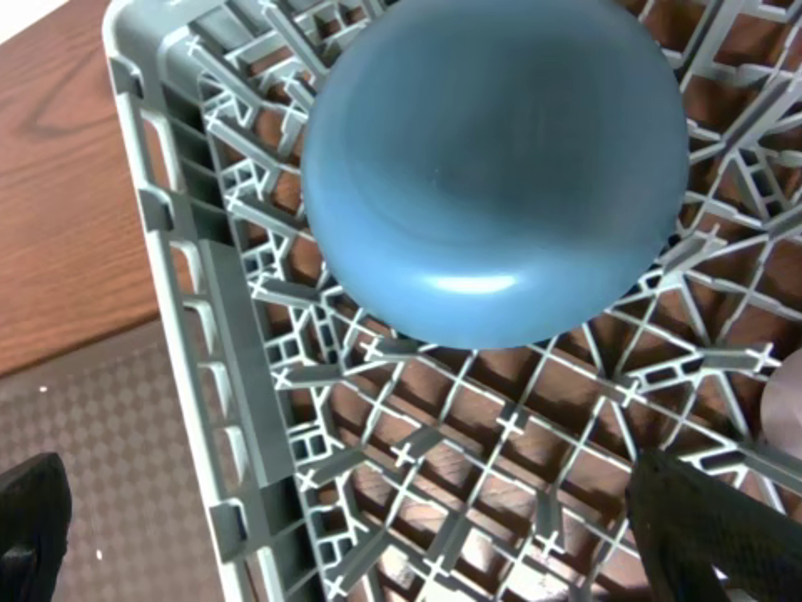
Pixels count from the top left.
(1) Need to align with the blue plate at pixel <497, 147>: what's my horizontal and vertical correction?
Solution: Right 6.3 cm, up 3.2 cm.
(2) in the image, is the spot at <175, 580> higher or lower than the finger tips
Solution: Lower.
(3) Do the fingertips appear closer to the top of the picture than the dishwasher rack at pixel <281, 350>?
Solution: No.
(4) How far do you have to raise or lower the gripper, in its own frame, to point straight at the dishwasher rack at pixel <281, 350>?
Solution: Down 11.7 cm.
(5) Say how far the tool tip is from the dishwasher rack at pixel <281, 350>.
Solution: 28.4 cm.
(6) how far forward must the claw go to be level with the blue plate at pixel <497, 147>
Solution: 17.6 cm.
